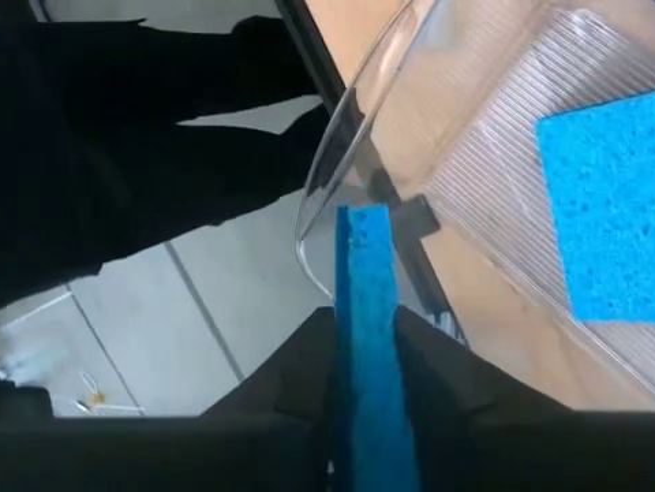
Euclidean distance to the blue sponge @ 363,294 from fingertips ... 0.6 inches.
